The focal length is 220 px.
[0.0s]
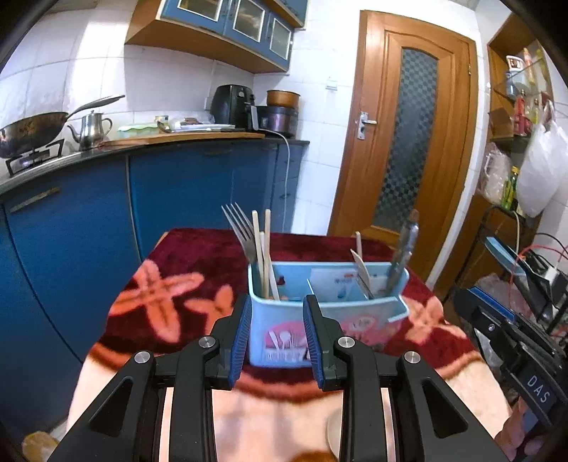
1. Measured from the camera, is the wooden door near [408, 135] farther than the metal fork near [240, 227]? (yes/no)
yes
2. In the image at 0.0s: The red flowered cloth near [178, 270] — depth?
34.9cm
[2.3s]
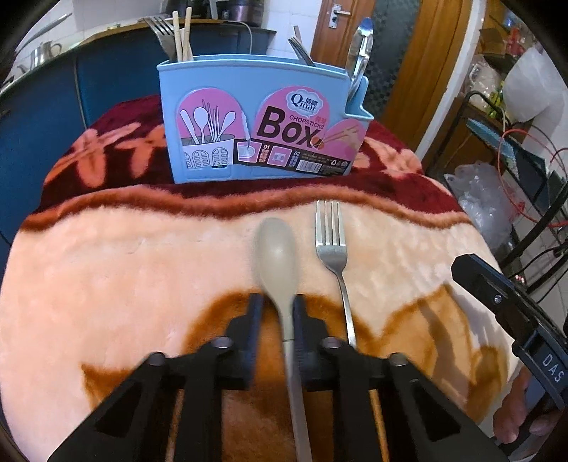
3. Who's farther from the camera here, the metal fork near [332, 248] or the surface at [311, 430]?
the metal fork near [332, 248]
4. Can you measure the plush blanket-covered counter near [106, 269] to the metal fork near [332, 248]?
16.3cm
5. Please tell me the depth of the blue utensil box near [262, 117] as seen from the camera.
14.7cm
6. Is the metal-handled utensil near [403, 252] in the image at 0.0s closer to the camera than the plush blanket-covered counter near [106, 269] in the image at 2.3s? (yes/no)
no
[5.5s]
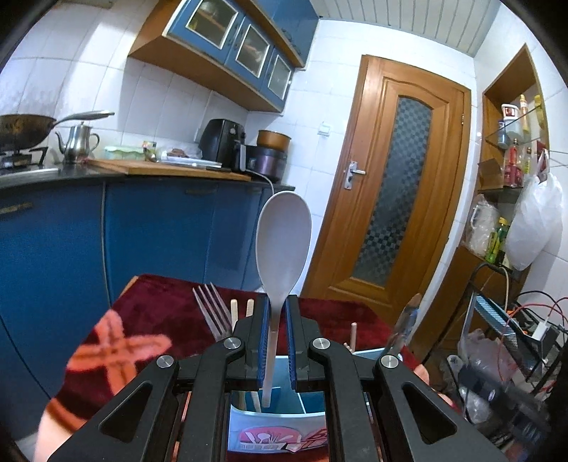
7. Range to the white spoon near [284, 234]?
11.6cm
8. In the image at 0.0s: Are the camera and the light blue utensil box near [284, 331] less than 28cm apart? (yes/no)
yes
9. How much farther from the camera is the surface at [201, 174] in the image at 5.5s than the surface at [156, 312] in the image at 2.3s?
54.9cm
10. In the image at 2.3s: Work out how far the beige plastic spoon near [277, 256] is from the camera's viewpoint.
13.1cm
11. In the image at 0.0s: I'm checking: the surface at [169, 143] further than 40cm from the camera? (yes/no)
yes
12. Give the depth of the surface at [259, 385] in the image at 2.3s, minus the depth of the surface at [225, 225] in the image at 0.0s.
-88.5cm
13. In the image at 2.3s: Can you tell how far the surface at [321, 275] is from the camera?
14.3cm
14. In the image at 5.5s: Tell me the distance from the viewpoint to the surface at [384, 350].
21.1cm
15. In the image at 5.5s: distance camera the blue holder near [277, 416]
12.0cm
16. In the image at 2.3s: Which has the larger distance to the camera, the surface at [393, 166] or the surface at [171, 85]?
the surface at [393, 166]
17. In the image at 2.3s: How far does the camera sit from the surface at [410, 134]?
113.8cm
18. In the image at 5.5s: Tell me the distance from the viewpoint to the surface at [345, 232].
135.4cm
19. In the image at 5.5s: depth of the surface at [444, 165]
105.7cm
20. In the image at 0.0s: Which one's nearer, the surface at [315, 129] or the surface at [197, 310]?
the surface at [197, 310]
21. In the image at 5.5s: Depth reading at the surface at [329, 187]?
142.1cm
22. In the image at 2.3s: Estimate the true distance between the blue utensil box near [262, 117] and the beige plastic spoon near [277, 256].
10.5cm
